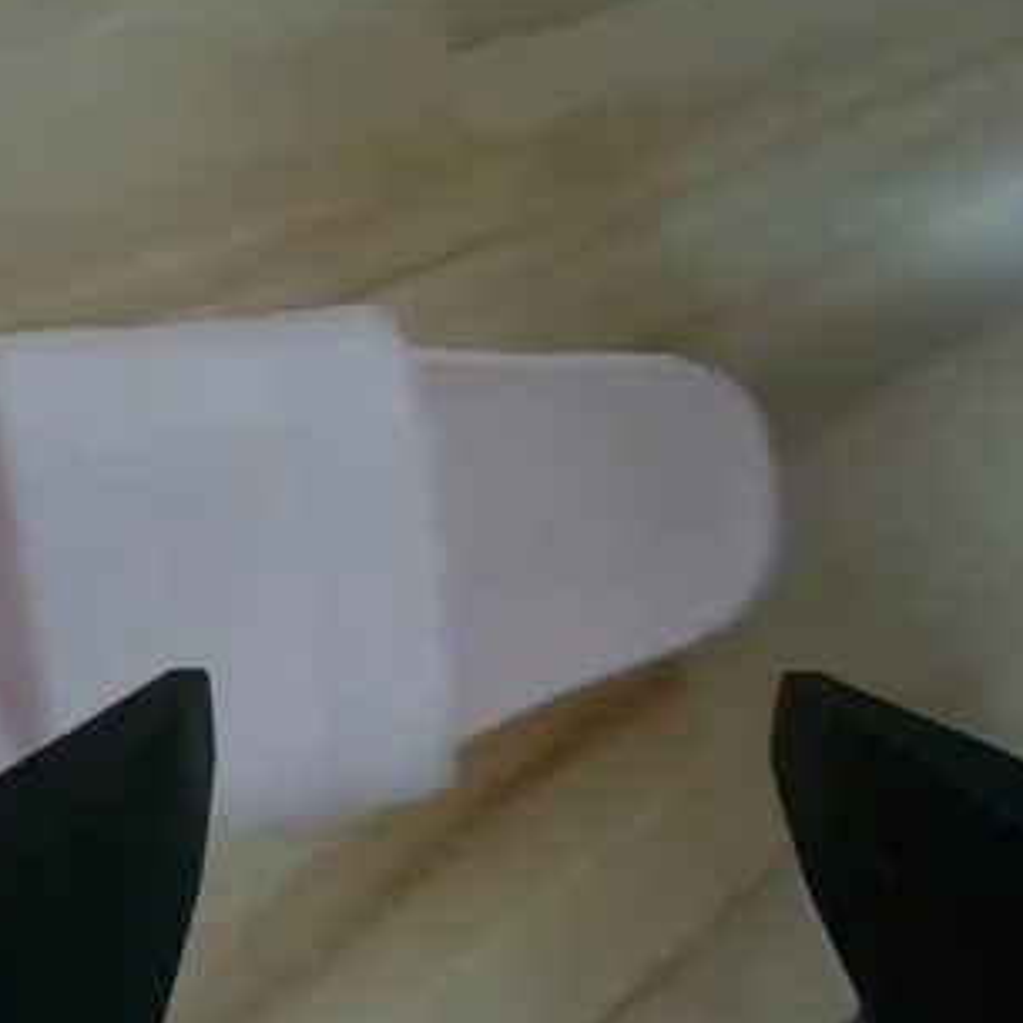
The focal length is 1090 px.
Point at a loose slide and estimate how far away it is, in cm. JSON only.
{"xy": [212, 588], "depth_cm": 18.1}
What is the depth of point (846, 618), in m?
0.358
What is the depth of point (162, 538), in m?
0.179
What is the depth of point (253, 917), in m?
0.246
